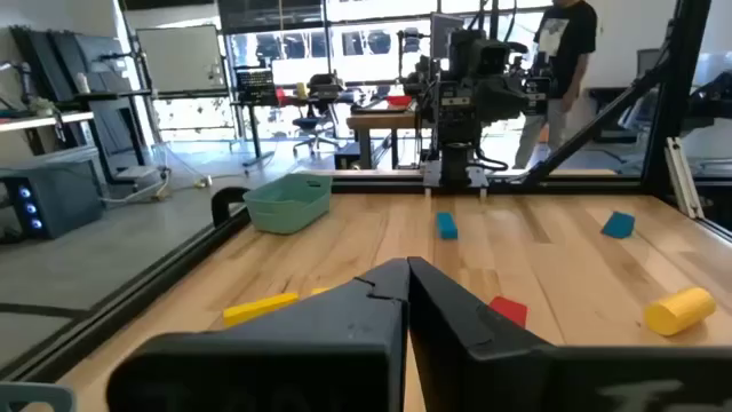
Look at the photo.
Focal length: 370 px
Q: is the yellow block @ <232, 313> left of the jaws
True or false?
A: True
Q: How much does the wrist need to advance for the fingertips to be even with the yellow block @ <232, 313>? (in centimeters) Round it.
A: Roughly 21 centimetres ahead of the tips.
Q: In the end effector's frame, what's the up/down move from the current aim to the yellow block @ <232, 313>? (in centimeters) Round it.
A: I'd say 17 centimetres down.
